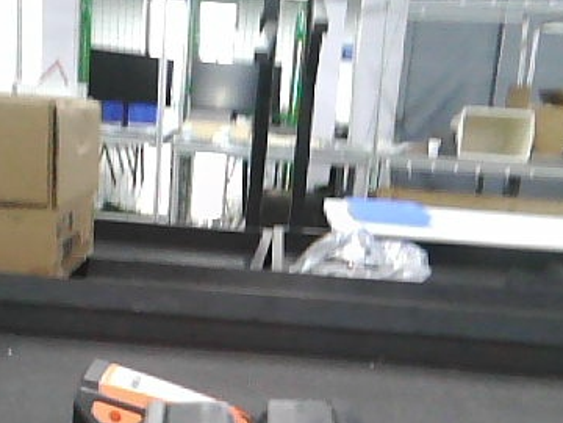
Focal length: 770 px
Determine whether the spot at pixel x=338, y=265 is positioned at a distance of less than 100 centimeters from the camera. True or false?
False.
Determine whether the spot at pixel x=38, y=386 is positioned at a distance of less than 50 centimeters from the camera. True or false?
False.
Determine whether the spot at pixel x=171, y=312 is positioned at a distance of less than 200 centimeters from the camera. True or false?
True.
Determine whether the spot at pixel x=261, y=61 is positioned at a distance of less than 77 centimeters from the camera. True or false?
False.
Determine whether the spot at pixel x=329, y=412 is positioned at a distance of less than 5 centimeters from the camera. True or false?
False.
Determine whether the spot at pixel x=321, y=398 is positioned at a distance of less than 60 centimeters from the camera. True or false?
False.
